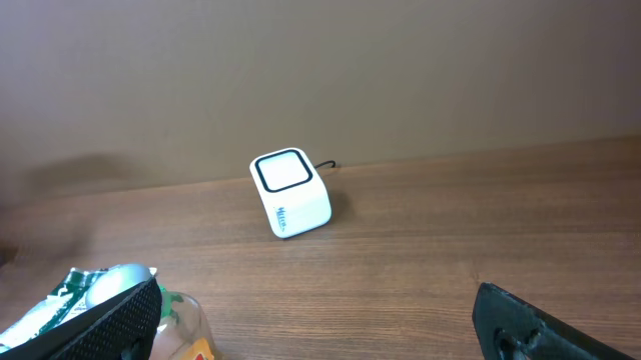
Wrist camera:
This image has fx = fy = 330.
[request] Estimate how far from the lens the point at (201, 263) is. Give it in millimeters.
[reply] 440
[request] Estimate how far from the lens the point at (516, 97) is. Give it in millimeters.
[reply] 528
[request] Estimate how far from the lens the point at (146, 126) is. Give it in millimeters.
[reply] 672
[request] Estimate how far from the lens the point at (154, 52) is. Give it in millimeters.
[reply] 595
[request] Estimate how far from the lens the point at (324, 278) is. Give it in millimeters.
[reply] 370
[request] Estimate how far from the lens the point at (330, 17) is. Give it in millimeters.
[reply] 519
